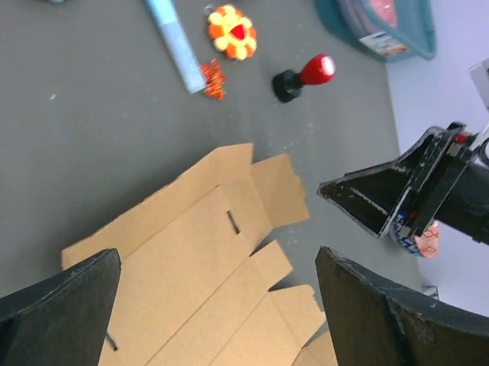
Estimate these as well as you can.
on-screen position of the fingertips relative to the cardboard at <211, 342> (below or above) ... above
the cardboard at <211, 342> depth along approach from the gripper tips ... 4.1cm
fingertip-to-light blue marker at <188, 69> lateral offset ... left by 3.0cm
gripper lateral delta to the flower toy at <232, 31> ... right by 1.7cm
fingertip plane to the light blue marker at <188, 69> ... 26.5cm
